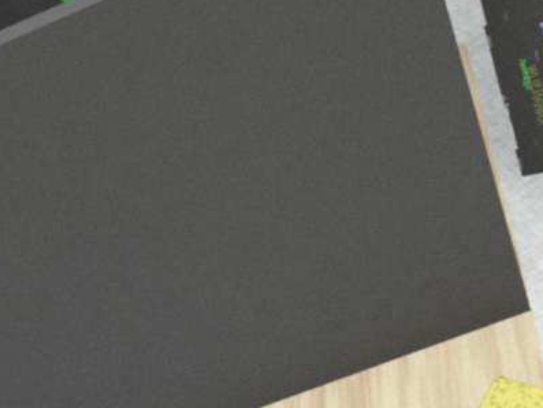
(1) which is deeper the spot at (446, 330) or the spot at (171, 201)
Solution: The spot at (446, 330)
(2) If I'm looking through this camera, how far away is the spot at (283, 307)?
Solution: 16.0 inches
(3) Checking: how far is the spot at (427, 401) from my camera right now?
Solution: 16.2 inches
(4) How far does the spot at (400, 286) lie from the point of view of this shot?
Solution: 16.1 inches
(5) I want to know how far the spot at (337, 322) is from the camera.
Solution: 16.4 inches
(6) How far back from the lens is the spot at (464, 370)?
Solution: 16.4 inches
